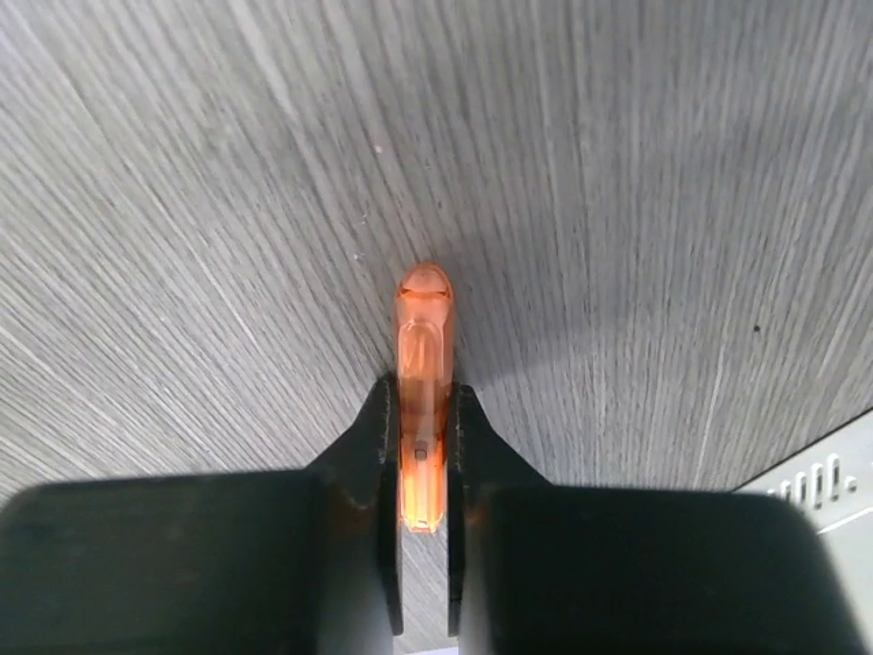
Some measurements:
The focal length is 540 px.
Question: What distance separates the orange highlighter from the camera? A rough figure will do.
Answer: 12 cm

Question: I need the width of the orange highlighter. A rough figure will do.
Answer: 1 cm

